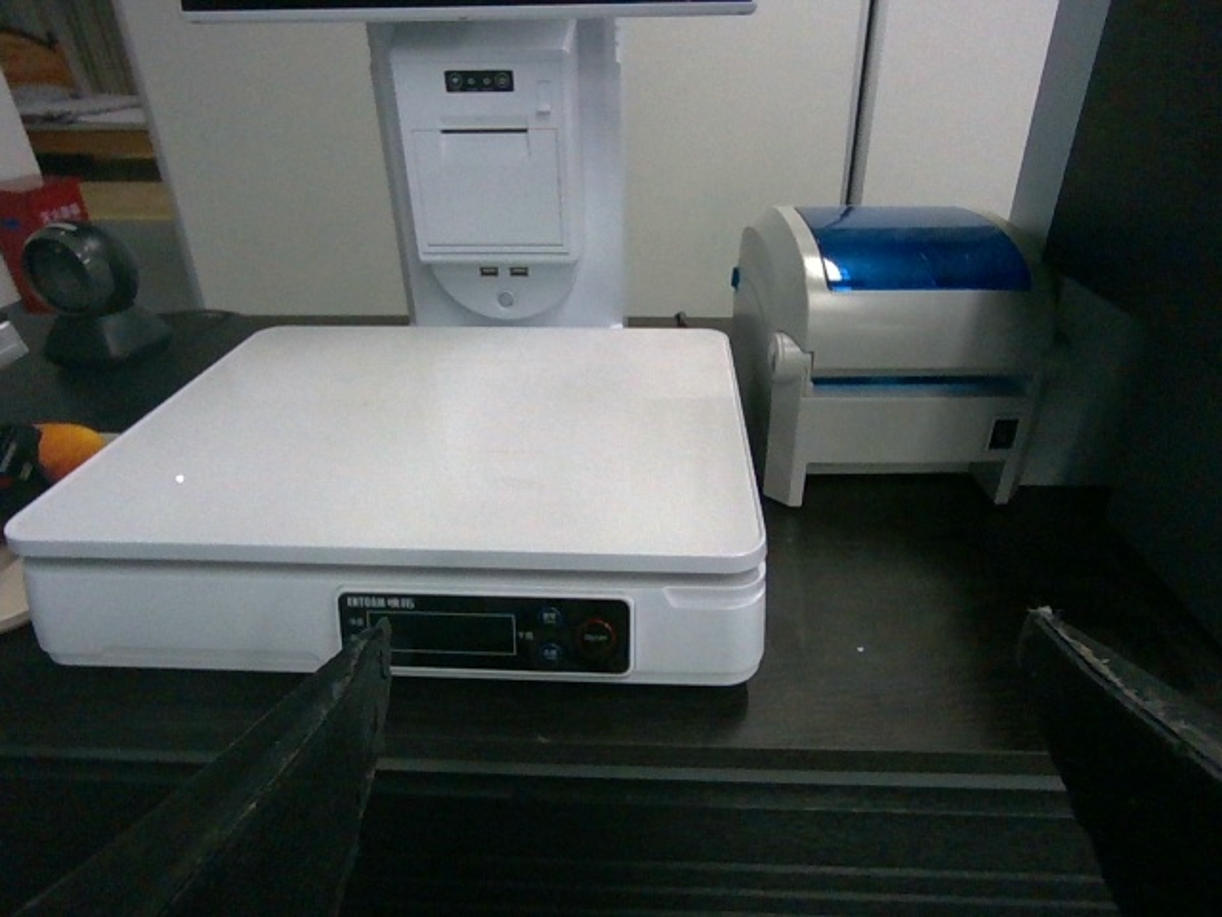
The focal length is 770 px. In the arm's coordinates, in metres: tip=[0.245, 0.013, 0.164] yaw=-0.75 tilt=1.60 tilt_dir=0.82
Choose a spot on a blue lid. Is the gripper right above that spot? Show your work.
Blue lid: pixel (898, 344)
Going straight down, the gripper lands: below the image
Offset right in the image ≈ 0.153 m
Offset up in the image ≈ 0.370 m
Image right, in the arm's axes = (cos(yaw), sin(yaw)) = (cos(-0.75), sin(-0.75)) = (0.732, -0.682)
Image up, in the arm's axes = (-sin(yaw), cos(yaw)) = (0.682, 0.732)
Move = offset right × image right + offset up × image up = 0.153 × (0.732, -0.682) + 0.370 × (0.682, 0.732) = (0.364, 0.166) m
New position = tip + move = (0.245, 0.013) + (0.364, 0.166) = (0.609, 0.179) m
Distance to move = √(0.364² + 0.166²) = 0.400 m
Lined up (within 0.02 m)? 0.400 ≥ 0.02, so no
